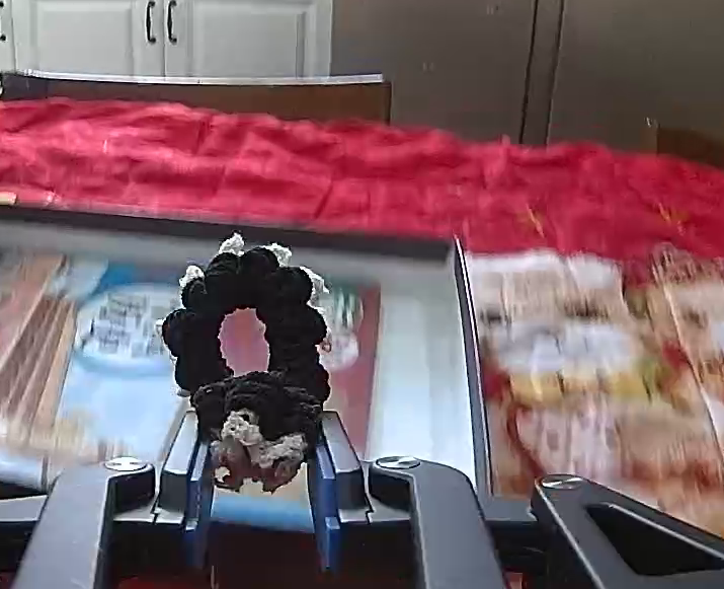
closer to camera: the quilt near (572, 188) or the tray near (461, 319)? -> tray
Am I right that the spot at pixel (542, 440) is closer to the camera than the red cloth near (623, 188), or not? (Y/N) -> Y.
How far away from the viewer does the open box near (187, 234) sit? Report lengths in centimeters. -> 41.8
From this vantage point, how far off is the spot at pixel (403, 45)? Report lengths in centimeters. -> 141.1
